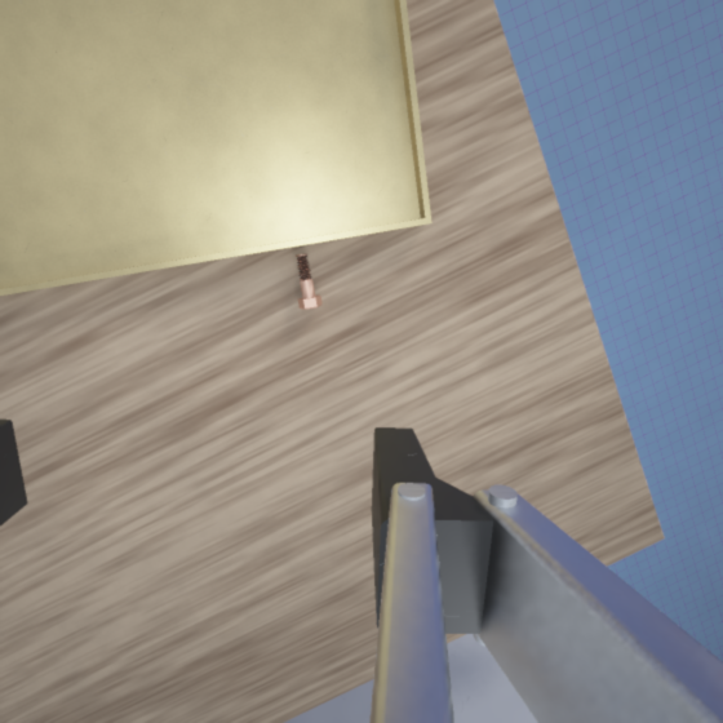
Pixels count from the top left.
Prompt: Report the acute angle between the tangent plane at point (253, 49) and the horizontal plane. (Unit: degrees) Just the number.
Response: 0

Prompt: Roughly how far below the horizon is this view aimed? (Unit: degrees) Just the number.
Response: 74

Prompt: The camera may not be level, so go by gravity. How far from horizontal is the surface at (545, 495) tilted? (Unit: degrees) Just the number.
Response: 0

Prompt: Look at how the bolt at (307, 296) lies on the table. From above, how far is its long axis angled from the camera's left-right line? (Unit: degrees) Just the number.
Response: 81

